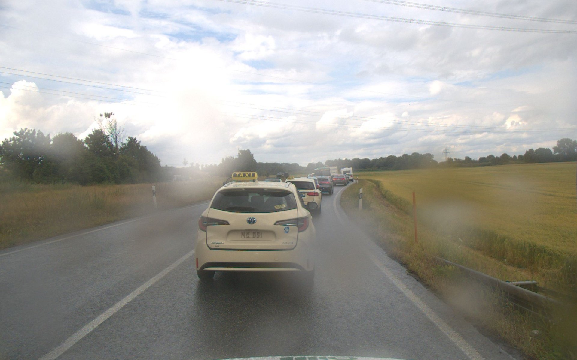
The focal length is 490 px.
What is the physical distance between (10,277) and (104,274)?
1.38 m

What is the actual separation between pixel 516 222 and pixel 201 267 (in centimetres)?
1722

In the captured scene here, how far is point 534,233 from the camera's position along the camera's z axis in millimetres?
15886

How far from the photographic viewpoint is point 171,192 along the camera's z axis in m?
37.3

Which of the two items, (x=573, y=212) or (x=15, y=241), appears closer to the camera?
(x=15, y=241)

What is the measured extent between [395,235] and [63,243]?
803cm

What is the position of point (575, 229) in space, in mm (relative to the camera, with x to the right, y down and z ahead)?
(9830, 1757, 16907)

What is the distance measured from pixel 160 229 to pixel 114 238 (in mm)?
2068

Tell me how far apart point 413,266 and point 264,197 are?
2.90 meters

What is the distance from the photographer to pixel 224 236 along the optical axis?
6308mm

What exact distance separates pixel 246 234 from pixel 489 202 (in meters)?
28.0

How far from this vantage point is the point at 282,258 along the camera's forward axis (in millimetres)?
6207

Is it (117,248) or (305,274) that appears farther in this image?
(117,248)

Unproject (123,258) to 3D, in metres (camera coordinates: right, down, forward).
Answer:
(-3.22, 1.48, 9.21)

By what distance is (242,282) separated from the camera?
6.51 meters

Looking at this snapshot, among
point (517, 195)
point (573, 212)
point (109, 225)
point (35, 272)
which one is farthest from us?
point (517, 195)

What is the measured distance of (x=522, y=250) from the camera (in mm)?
13332

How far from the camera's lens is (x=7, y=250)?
999 cm

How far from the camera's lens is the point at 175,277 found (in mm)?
7257

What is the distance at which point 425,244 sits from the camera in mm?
10300

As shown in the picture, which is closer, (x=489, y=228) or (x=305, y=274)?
(x=305, y=274)

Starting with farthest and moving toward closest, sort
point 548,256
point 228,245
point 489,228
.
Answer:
point 489,228
point 548,256
point 228,245

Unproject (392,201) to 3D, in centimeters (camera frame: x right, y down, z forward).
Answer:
(812, 190, 3961)
